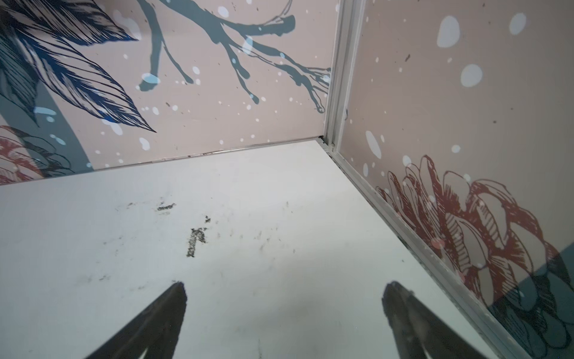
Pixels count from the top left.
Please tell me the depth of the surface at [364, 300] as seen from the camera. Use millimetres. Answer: around 229 mm
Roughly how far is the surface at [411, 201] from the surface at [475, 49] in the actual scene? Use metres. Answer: around 0.218 m
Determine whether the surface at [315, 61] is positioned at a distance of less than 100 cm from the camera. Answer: yes
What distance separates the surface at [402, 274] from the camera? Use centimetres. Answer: around 25.4 cm
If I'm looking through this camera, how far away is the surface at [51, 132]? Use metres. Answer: around 0.391 m
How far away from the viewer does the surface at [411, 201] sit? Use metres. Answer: around 0.355 m
